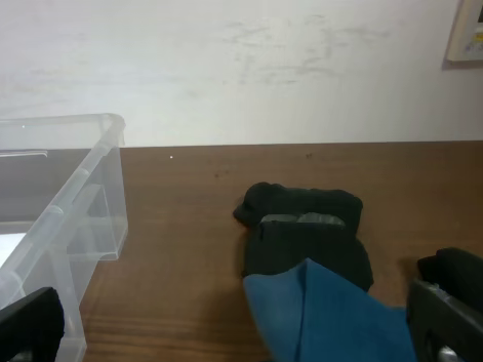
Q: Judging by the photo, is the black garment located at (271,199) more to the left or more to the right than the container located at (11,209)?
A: Right.
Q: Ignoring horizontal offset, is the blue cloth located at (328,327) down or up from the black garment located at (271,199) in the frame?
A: Down.
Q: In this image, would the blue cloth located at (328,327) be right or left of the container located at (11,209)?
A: Right.
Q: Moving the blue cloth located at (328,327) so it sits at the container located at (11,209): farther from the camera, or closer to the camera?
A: Farther.
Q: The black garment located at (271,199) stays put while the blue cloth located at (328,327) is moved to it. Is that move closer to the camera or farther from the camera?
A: Farther.
